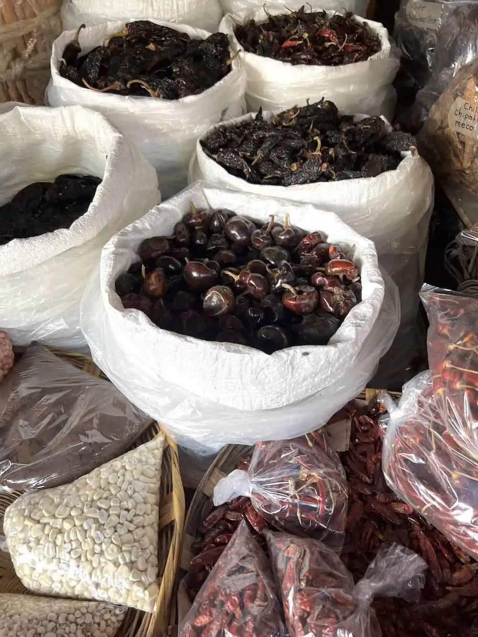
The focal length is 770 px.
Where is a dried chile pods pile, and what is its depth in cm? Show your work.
Position in the image: (242, 283)
Edges: (120, 275), (361, 292)
Apparent span = sqrt((361 - 120)^2 + (292 - 275)^2) = 242 px
Physical span ≈ 30.4 cm
Depth = focal length * physical span / apparent span = 770 * 30.4 / 242 = 96.7 cm
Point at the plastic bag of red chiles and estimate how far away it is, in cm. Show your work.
Position in the image: (294, 487)
Edges: (236, 469), (345, 506)
Apparent span = sqrt((345 - 236)^2 + (506 - 469)^2) = 115 px
Physical span ≈ 13.8 cm
Depth = focal length * physical span / apparent span = 770 * 13.8 / 115 = 92.4 cm
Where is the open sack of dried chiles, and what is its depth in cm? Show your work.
Position in the image: (234, 315)
Edges: (81, 310), (395, 320)
Apparent span = sqrt((395 - 81)^2 + (320 - 310)^2) = 314 px
Physical span ≈ 38.6 cm
Depth = focal length * physical span / apparent span = 770 * 38.6 / 314 = 94.7 cm
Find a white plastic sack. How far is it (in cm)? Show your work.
Position in the image: (234, 371)
Edges: (83, 332), (384, 350)
Apparent span = sqrt((384 - 83)^2 + (350 - 332)^2) = 302 px
Physical span ≈ 36.2 cm
Depth = focal length * physical span / apparent span = 770 * 36.2 / 302 = 92.3 cm
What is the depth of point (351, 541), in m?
0.940
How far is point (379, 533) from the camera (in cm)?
94.9
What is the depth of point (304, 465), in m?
0.934
